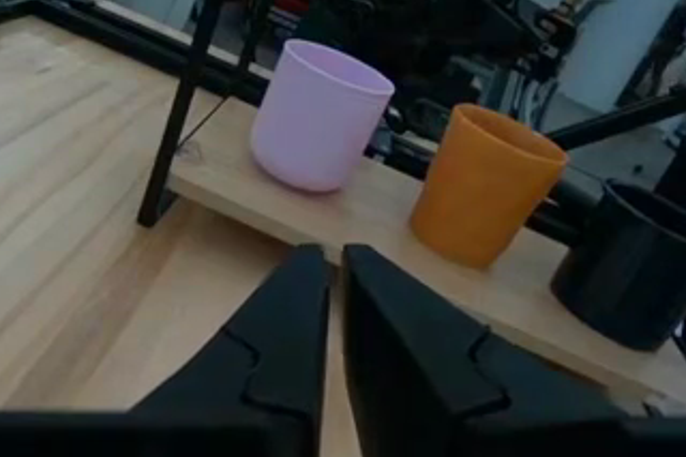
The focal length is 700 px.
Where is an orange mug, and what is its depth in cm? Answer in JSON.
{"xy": [496, 168], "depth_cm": 48.2}
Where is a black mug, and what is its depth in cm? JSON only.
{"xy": [633, 275], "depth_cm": 49.6}
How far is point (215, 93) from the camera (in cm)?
78.2
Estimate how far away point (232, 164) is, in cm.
51.8
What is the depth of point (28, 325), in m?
0.350
